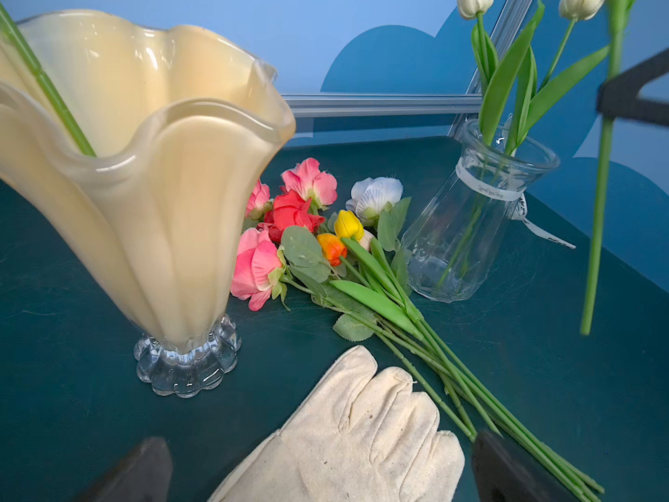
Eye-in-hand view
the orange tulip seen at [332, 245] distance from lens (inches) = 14.3
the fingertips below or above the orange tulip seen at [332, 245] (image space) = below
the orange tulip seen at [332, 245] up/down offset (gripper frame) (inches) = 2.5 down
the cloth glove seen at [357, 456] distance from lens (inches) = 9.9
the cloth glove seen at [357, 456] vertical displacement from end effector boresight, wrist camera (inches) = 6.2 down
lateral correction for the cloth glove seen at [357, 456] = right
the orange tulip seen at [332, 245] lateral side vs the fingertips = right
